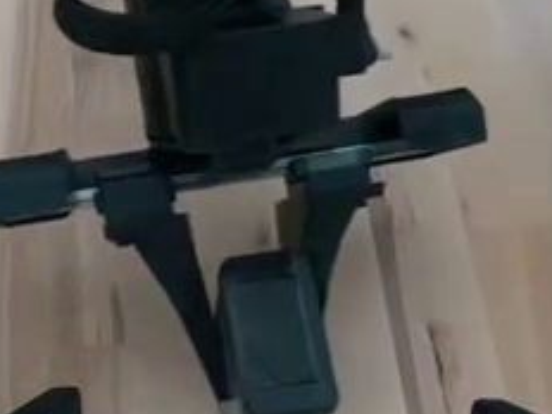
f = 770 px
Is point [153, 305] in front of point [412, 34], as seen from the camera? yes
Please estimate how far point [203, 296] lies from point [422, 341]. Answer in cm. 11.7 centimeters
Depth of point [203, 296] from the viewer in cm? 27.5 centimeters
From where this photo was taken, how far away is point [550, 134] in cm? 40.5 centimeters
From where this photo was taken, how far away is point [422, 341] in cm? 34.3 centimeters
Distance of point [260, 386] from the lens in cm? 24.0 centimeters
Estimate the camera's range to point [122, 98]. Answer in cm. 38.5 centimeters
